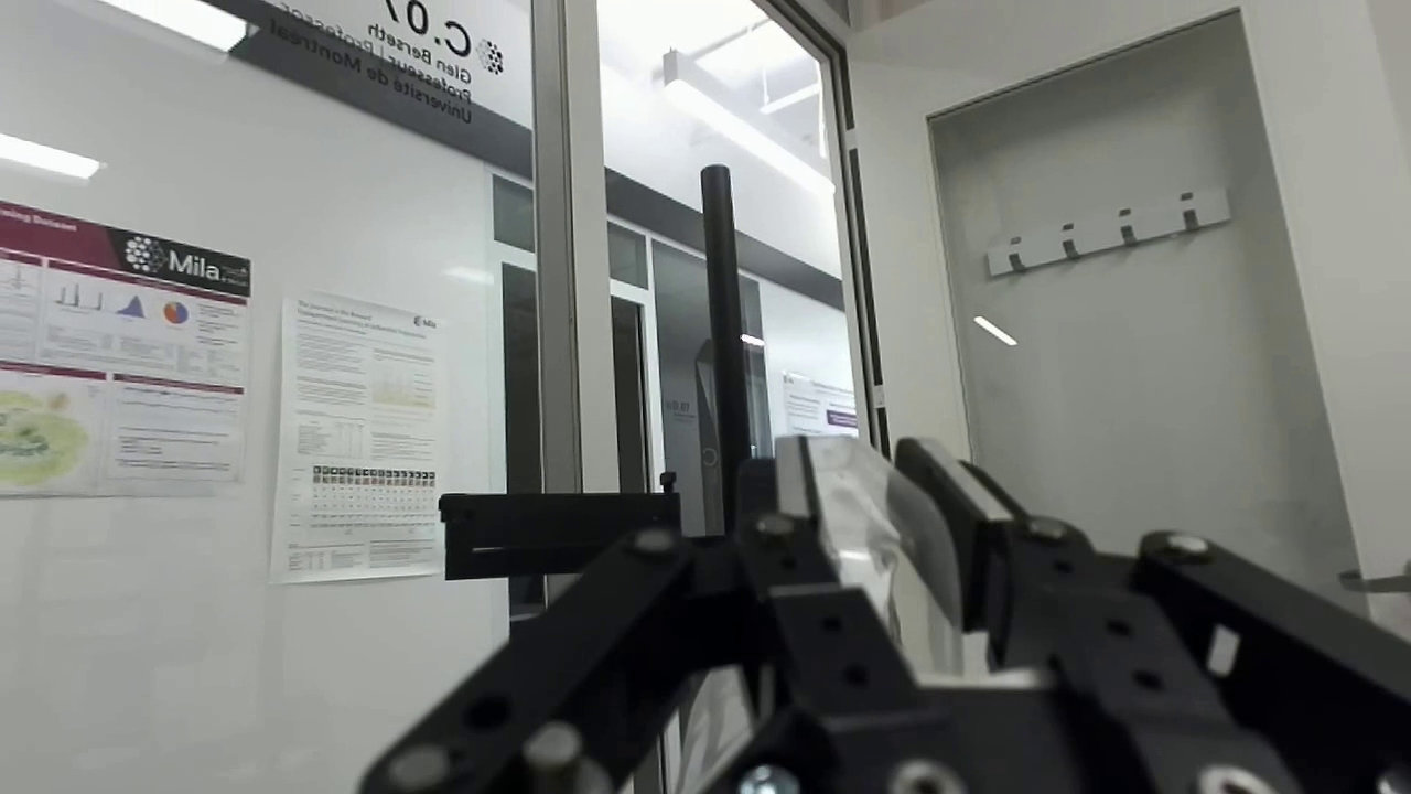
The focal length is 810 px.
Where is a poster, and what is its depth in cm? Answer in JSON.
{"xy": [122, 357], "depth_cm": 198.4}
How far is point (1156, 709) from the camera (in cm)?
8.4
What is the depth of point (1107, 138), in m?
1.939
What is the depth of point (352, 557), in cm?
239.3
